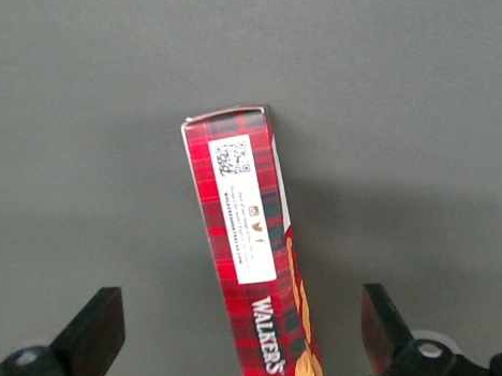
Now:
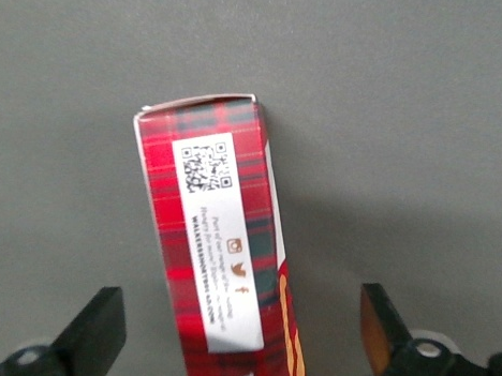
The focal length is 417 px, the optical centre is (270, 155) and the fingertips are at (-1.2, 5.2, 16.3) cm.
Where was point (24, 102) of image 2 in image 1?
[78, 109]
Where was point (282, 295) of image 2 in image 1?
[288, 249]
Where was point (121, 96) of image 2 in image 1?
[156, 102]
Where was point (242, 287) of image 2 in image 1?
[260, 238]
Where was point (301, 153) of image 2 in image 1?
[300, 141]
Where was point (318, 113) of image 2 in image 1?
[311, 109]
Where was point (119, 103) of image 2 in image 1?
[155, 108]
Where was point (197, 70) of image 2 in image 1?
[215, 79]
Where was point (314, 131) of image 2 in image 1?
[309, 123]
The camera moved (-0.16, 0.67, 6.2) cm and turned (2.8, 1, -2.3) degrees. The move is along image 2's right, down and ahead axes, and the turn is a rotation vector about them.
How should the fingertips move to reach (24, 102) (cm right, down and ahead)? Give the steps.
Same point in image 1: (78, 109)
Lens distortion: small
Without the rotation = (78, 109) rotated by (-2.8, -1, 2.3) degrees = (72, 121)
Shift in x = 72 - 24 = 48 px
Pixels from centre = 72 - 270 = -198 px
Depth = (focal length · move right - pixels from centre · move ahead) / shift = (417 · (-0.16) - (-198) · 6.2) / 48 = (-66.72 - (-1227.6)) / 48 = 1160.88 / 48 = 24.2 cm
Right of the camera = (x - centre x) · depth / focal length = (24 - 270) · 24.2 / 417 = -14.3 cm
Down from the camera = (y - centre y) · depth / focal length = (102 - 155) · 24.2 / 417 = -3.1 cm
Offset = (right, down, depth) - fingertips = (-14.3, -3.1, 24.2) - (-1.2, 5.2, 16.3) = (-13.1, -8.3, 7.9) cm
Is that point where the fingertips would close? no
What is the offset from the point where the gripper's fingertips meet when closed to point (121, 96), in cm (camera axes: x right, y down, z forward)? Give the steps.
Same point in image 1: (156, 102)
Lens distortion: small
Without the rotation = (156, 102) rotated by (-2.8, -1, 2.3) degrees = (151, 118)
Shift in x = 151 - 121 = 30 px
Pixels from centre = 151 - 270 = -119 px
Depth = (focal length · move right - pixels from centre · move ahead) / shift = (417 · (-0.16) - (-119) · 6.2) / 30 = (-66.72 - (-737.8)) / 30 = 671.08 / 30 = 22.4 cm
Right of the camera = (x - centre x) · depth / focal length = (121 - 270) · 22.4 / 417 = -8.0 cm
Down from the camera = (y - centre y) · depth / focal length = (96 - 155) · 22.4 / 417 = -3.2 cm
Offset = (right, down, depth) - fingertips = (-8.0, -3.2, 22.4) - (-1.2, 5.2, 16.3) = (-6.8, -8.4, 6.1) cm
Is that point where the fingertips would close? no
